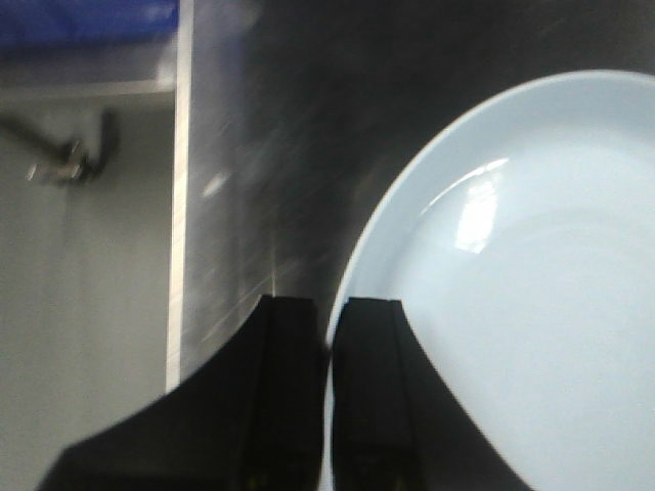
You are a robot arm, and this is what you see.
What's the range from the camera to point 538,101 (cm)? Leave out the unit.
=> 15.8
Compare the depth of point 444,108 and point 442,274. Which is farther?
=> point 444,108
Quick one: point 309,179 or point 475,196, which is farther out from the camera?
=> point 309,179
